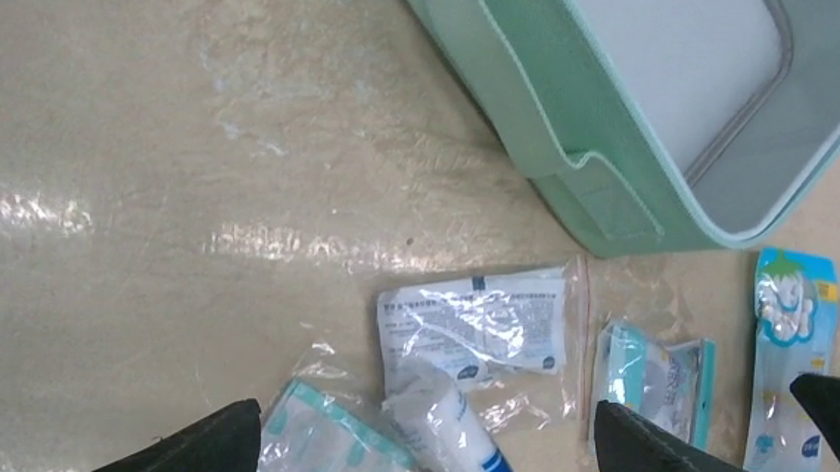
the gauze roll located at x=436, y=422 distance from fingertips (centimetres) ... 9
